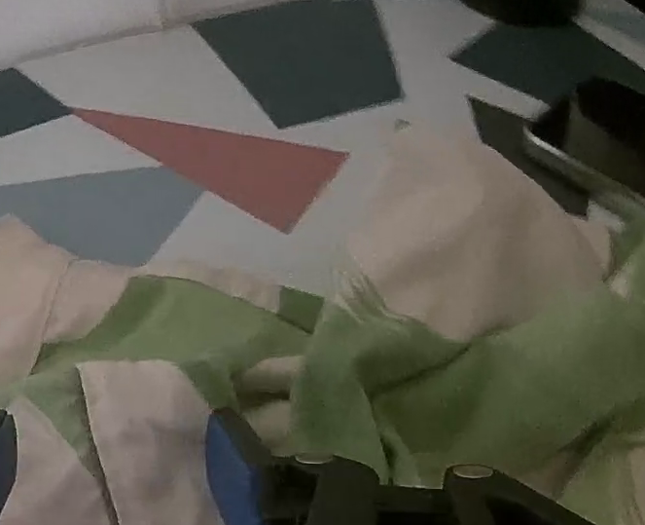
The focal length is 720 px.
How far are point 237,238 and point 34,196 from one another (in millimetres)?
91

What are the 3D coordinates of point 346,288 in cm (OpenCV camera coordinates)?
(0.6, 0.6, 18.0)

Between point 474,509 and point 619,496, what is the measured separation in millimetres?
93

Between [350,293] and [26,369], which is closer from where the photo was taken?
[350,293]

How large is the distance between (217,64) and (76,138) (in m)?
0.09

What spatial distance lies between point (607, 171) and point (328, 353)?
0.553ft

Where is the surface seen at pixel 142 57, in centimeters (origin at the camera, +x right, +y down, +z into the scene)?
(-9.2, -10.8, 36.5)

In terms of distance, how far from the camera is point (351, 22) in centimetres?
38.9

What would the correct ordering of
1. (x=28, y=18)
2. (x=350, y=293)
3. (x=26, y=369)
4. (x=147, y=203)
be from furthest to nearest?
(x=28, y=18) → (x=147, y=203) → (x=26, y=369) → (x=350, y=293)

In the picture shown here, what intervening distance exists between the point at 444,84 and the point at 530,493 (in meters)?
0.28

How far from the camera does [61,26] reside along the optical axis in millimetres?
368

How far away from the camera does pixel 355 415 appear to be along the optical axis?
0.541 feet

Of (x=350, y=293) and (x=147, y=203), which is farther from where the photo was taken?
(x=147, y=203)

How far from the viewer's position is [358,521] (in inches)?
3.36

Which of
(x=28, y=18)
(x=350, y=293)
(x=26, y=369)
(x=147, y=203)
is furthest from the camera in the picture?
(x=28, y=18)

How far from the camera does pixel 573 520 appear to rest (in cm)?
8.6

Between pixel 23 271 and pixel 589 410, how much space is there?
18.4 centimetres

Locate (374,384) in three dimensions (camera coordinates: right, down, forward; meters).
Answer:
(0.013, 0.029, 0.174)

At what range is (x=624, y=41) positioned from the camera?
38.5 cm

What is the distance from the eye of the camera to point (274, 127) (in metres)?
0.32

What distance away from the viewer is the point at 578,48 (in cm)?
37.6

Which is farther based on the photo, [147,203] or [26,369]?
[147,203]

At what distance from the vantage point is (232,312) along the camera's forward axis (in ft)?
0.72
